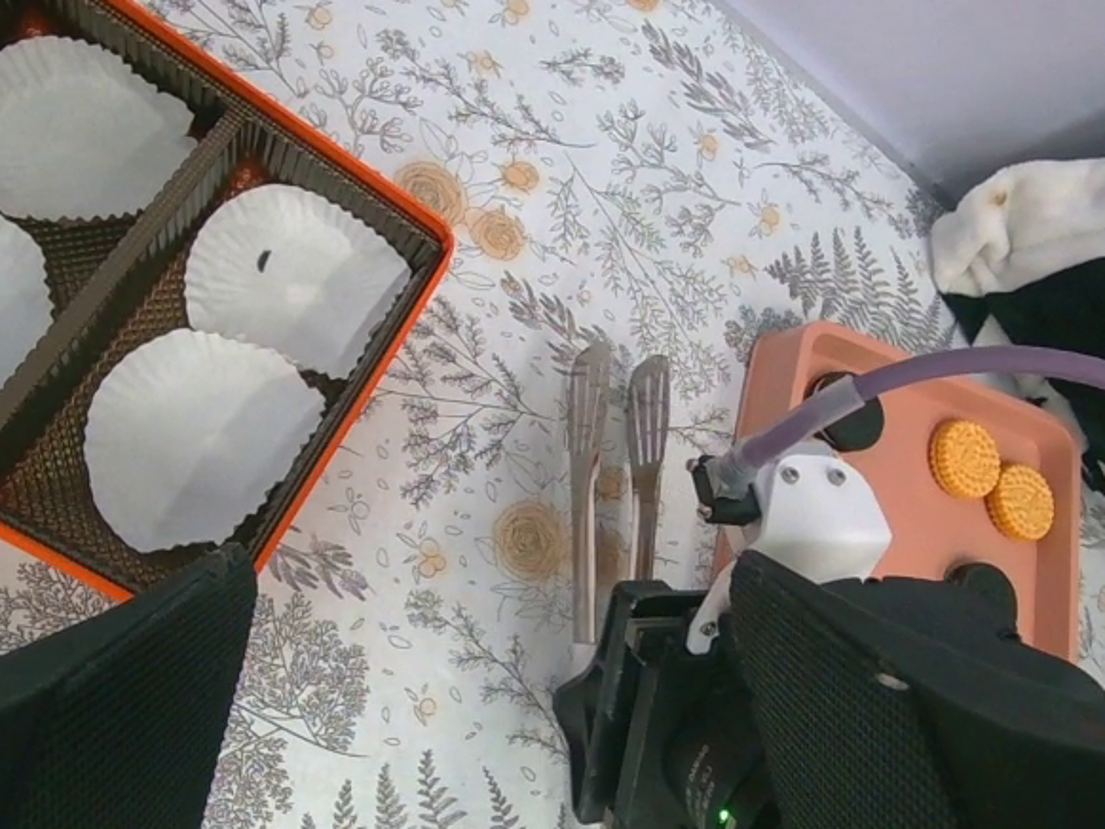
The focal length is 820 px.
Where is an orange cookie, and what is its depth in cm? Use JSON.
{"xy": [963, 460], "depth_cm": 48.2}
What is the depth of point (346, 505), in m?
0.373
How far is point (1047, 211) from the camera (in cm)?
48.8
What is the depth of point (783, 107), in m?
0.526
